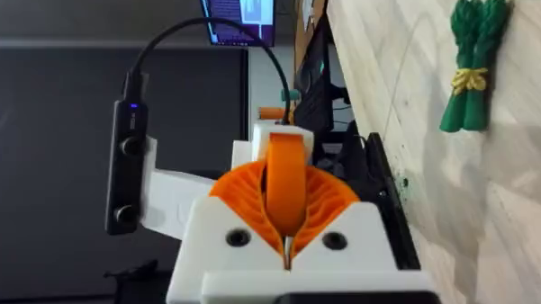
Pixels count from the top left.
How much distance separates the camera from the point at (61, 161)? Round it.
228 centimeters
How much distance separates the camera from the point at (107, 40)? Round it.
236 centimeters
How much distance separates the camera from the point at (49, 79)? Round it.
234 centimeters
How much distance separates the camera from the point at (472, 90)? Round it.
23 centimeters
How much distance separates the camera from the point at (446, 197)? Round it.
30 centimeters
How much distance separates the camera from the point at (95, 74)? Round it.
238 centimeters
